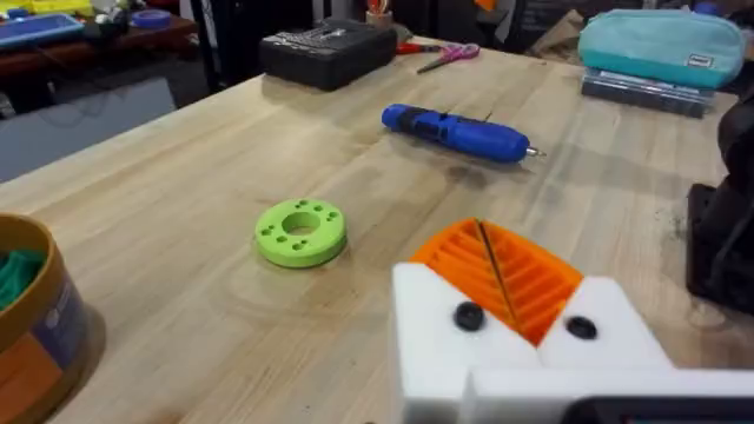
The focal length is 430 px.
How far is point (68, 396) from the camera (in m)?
0.299
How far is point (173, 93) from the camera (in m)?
1.563
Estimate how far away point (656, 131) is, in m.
0.641
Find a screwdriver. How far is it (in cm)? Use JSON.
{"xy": [457, 130], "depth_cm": 55.7}
